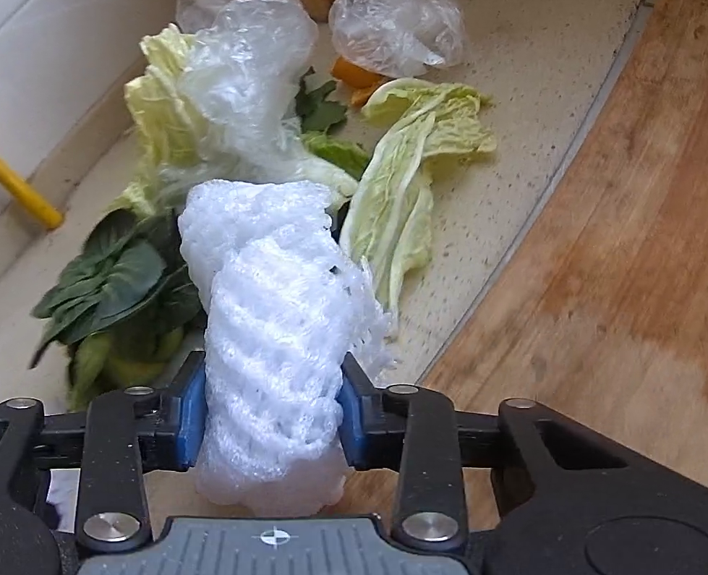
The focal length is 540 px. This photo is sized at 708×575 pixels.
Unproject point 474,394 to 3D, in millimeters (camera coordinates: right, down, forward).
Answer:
(36, 32, 159)

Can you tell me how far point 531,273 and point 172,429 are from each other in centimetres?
12.4

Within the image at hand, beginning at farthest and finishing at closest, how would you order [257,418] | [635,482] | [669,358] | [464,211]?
[464,211] > [669,358] > [257,418] > [635,482]

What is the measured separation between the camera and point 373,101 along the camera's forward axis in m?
0.249

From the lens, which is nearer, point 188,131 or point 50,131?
point 188,131

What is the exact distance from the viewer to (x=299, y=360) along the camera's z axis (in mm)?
112

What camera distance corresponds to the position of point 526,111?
0.244m

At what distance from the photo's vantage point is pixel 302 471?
0.109 metres

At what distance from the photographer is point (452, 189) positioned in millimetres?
240

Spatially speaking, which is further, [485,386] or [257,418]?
[485,386]

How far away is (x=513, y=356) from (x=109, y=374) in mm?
165

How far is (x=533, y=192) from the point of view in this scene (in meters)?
0.216

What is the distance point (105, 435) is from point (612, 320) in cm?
13.6

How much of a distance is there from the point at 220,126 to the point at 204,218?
0.103 m

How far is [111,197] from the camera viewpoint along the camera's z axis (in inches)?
16.26

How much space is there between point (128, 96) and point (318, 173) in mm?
100

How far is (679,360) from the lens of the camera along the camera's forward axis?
0.131 metres

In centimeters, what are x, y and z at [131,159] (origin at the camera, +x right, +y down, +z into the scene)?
(-19.4, -11.1, 43.8)

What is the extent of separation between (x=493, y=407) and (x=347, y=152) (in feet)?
0.514

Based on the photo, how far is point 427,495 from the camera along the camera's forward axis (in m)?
0.067

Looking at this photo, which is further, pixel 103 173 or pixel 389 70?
pixel 103 173

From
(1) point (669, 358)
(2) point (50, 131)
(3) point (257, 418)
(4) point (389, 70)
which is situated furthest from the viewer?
(2) point (50, 131)

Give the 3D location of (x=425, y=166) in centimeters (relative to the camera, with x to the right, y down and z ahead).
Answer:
(3.1, -5.1, 22.7)
